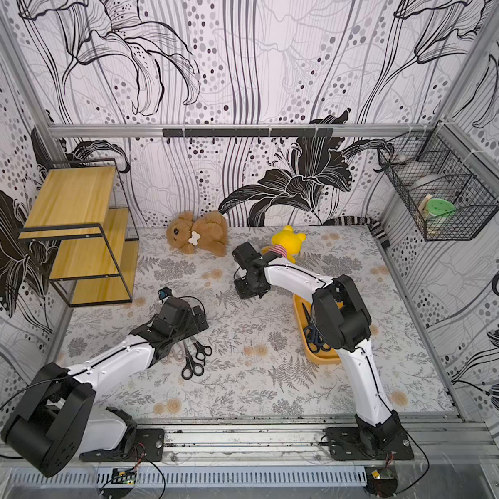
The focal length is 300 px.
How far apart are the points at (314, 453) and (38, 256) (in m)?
0.936
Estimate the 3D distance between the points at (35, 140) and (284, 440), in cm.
108.6
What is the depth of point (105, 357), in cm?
52.9
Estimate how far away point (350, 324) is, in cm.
60.4
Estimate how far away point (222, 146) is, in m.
1.003
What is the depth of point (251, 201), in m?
1.190
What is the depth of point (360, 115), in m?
0.933
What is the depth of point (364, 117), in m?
0.933
